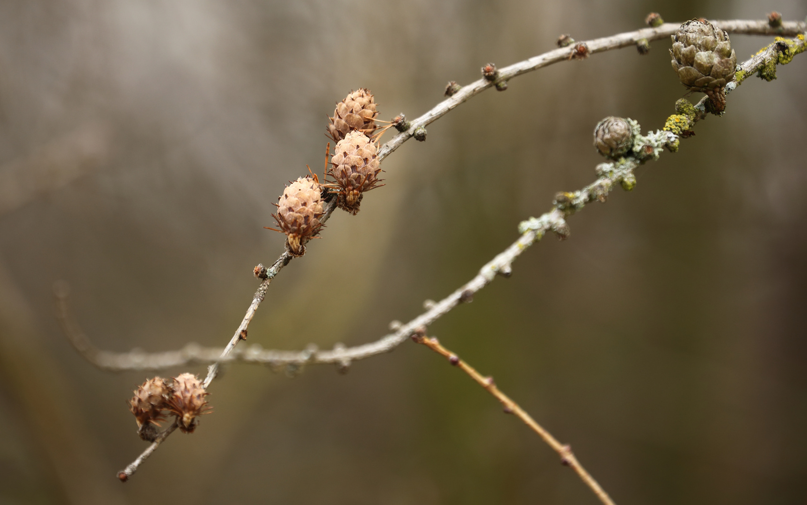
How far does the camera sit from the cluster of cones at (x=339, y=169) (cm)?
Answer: The cluster of cones at (x=339, y=169) sits about 14.7 cm away.
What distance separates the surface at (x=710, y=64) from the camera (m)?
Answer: Close to 0.147 m.
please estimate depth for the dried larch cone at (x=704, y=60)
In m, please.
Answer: It's roughly 0.147 m from the lens.
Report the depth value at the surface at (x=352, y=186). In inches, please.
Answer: Close to 5.8 in.
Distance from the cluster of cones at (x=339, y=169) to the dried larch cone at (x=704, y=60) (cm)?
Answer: Best guess: 10.7 cm.
